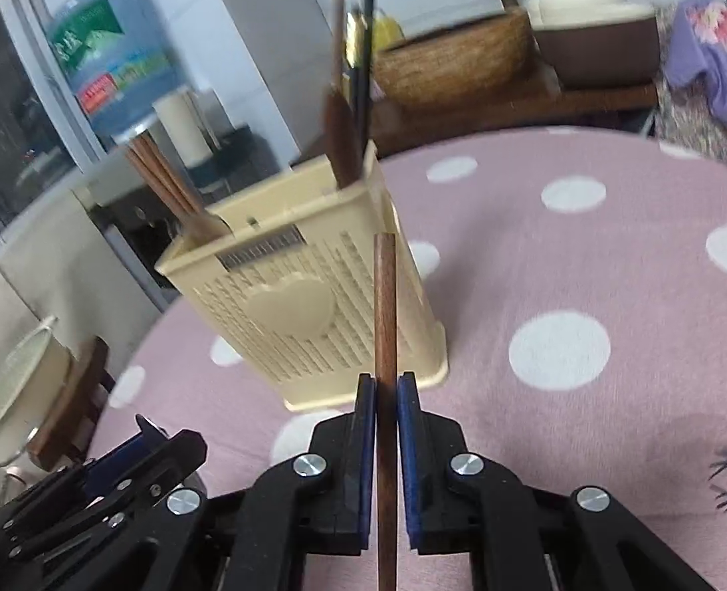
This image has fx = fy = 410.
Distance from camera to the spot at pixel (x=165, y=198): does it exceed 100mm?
yes

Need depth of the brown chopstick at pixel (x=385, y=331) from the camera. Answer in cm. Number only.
12.0

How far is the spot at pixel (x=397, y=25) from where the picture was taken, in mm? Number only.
975

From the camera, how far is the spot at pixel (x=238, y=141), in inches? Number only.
33.8

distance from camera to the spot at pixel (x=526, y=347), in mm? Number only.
266

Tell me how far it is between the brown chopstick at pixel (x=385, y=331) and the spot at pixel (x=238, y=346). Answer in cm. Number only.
17.6

